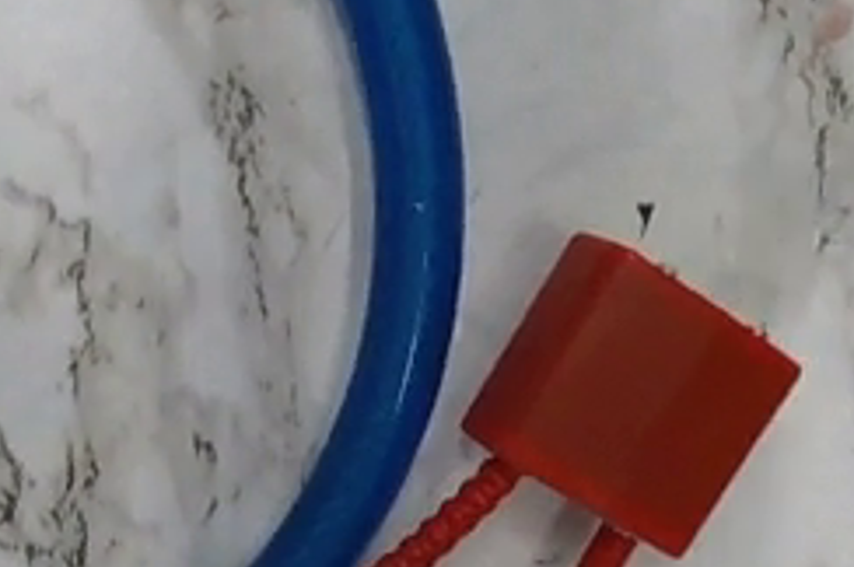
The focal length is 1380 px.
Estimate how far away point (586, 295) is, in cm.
17.1
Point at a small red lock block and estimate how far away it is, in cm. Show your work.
Position in the image: (631, 397)
Endpoints: (521, 326), (739, 466)
Apparent span = sqrt((739 - 521)**2 + (466 - 326)**2) = 259 px
True span ~ 3.3 cm
Distance from the camera = focal length * true span / apparent span = 1380 * 3.3 / 259 = 17.6 cm
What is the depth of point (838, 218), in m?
0.191
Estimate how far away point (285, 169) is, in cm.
18.1
